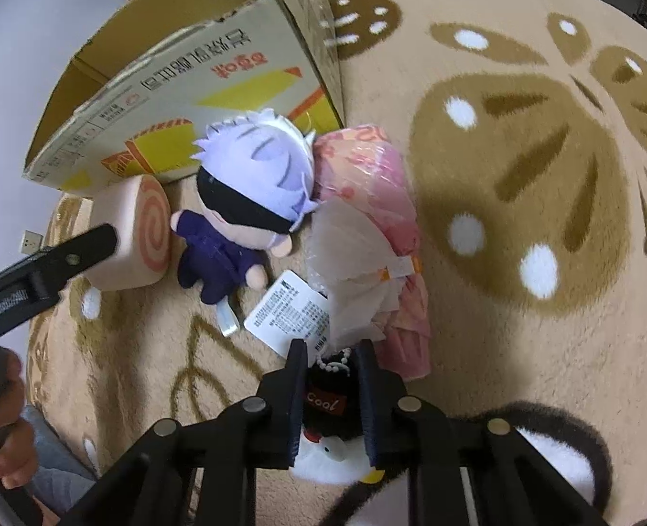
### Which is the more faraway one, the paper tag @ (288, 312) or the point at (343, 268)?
the paper tag @ (288, 312)

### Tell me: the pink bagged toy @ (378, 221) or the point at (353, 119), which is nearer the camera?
the pink bagged toy @ (378, 221)

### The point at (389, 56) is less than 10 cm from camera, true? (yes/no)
no

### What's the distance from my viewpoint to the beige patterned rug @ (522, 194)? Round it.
13 cm

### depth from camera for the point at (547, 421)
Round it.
11 cm

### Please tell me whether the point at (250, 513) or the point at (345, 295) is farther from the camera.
the point at (345, 295)

